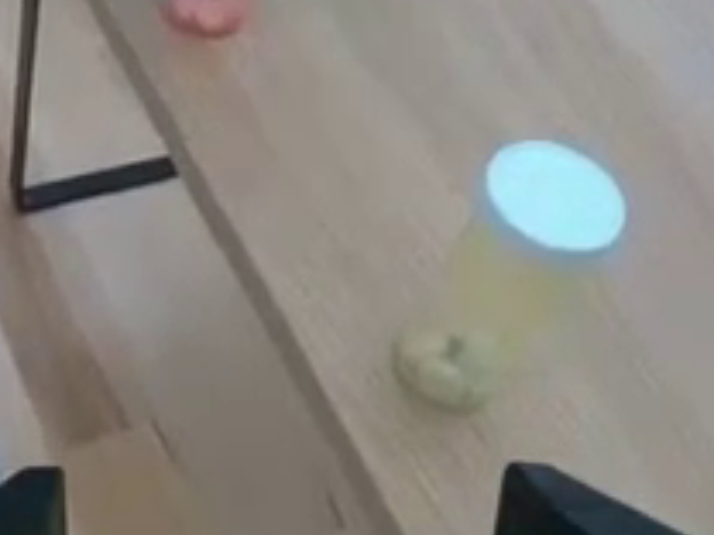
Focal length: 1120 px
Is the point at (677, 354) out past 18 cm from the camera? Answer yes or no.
yes
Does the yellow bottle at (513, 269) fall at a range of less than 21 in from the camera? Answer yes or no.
yes
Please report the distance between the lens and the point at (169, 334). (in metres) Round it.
0.42 m
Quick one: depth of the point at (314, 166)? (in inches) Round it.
11 in
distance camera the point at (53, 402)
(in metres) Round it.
0.39 m
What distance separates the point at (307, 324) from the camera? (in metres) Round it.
0.26 m
